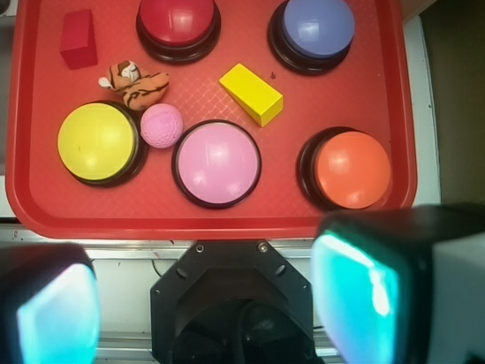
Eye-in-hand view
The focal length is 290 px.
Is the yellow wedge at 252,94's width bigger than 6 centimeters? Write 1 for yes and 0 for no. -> 0
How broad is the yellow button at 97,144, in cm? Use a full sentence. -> To grasp the yellow button at 97,144, the gripper must open about 7.3 centimeters.
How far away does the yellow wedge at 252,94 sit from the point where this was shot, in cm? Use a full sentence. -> Measured from the camera, the yellow wedge at 252,94 is 28.5 centimeters away.
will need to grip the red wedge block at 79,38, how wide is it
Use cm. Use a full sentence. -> Width-wise, the red wedge block at 79,38 comes in at 3.2 centimeters.
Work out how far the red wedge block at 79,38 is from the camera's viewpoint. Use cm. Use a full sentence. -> The estimated depth of the red wedge block at 79,38 from the camera is 28.1 centimeters.
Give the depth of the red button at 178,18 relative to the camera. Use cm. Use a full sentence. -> The red button at 178,18 is at a depth of 27.0 centimeters.
